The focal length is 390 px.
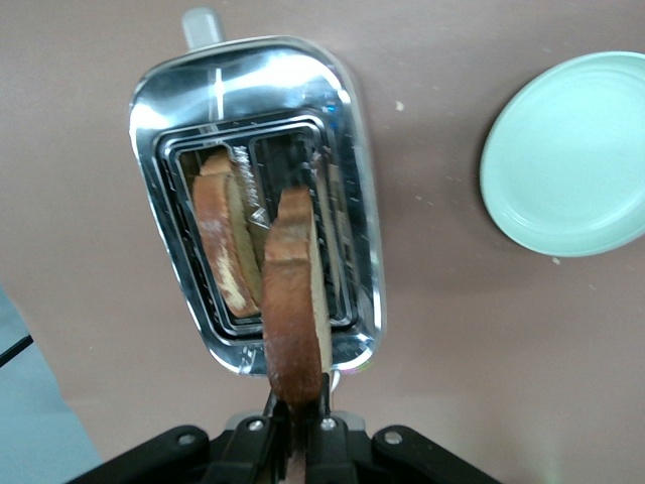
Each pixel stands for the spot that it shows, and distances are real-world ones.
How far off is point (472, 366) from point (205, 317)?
379 millimetres

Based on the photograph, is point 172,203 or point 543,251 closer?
point 172,203

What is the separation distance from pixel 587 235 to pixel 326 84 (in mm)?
351

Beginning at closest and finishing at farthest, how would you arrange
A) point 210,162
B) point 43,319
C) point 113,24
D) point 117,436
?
point 210,162 → point 113,24 → point 43,319 → point 117,436

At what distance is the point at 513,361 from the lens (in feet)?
1.67

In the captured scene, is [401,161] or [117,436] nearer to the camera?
[401,161]

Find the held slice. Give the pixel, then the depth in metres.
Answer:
(292, 303), 0.131 metres

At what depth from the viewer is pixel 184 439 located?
10.8 cm

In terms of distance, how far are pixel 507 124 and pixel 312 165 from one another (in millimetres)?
236

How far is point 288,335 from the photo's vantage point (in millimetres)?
129

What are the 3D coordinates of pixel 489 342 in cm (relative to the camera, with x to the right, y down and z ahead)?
(21.1, 12.4, 50.2)

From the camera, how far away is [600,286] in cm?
45.6

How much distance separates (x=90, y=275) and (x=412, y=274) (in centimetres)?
42.2

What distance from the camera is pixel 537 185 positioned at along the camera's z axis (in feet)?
1.34

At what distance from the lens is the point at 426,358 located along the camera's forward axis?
0.52 metres

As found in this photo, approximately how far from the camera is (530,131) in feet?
1.27

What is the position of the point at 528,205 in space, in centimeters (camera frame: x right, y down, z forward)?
(21.8, -4.4, 41.7)

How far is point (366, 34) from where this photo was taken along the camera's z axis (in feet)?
1.23
